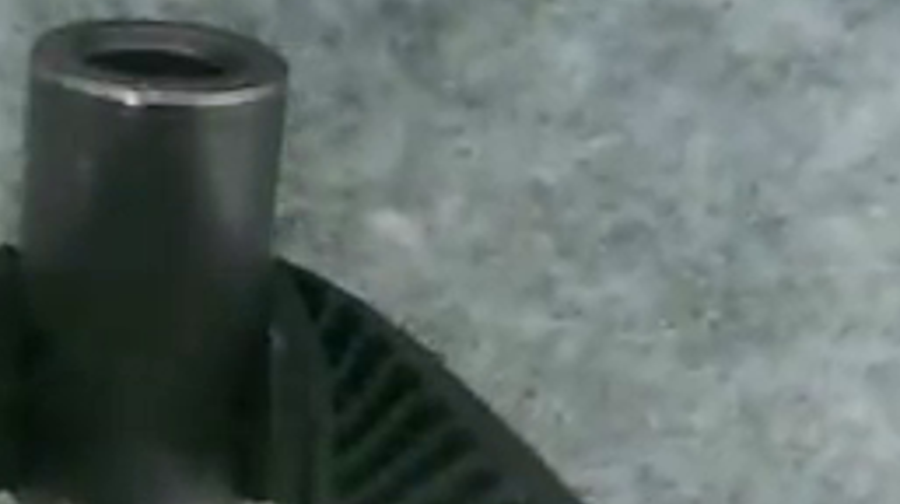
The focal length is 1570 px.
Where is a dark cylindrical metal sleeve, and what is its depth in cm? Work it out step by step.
Pixel: (152, 120)
Endpoints: (21, 276), (268, 296)
Size in pixels = sqrt((268 - 21)**2 + (296 - 276)**2) = 248 px
Actual size ~ 1.8 cm
Depth = focal length * actual size / size in pixels = 1570 * 1.8 / 248 = 11.4 cm
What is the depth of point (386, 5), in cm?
13.2
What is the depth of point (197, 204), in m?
0.111
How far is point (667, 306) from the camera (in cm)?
13.7
